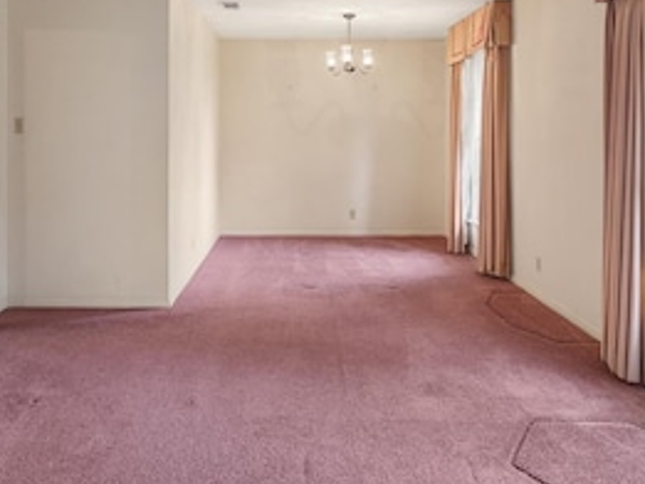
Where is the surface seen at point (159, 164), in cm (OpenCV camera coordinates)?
(-126, -62, 461)

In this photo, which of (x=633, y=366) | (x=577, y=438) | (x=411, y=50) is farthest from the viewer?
(x=411, y=50)

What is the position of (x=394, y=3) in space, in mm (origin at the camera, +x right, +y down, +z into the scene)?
(662, -2261, 5544)

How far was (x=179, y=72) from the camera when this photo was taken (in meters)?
4.90

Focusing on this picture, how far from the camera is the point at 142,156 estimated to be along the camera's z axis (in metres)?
4.60

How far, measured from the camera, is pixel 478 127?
257 inches

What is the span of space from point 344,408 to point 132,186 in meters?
2.45

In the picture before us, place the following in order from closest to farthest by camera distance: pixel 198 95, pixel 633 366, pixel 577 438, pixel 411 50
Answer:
pixel 577 438
pixel 633 366
pixel 198 95
pixel 411 50

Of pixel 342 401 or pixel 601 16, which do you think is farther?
pixel 601 16

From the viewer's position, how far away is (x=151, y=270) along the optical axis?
4776mm

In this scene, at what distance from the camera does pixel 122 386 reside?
338 cm

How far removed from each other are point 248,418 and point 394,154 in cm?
552

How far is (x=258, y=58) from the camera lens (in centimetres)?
770

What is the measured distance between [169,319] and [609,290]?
2865mm

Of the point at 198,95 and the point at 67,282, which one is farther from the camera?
the point at 198,95

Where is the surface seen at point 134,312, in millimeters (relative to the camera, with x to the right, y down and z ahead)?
(-1427, 488, 4711)

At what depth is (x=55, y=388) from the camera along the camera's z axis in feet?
10.9

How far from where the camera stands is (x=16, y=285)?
15.6 feet

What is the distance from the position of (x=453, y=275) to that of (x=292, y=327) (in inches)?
87.9

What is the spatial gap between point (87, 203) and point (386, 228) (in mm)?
4430

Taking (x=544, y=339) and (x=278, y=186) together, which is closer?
(x=544, y=339)

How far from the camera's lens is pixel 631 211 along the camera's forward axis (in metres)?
3.43

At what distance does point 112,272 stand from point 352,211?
3.98m
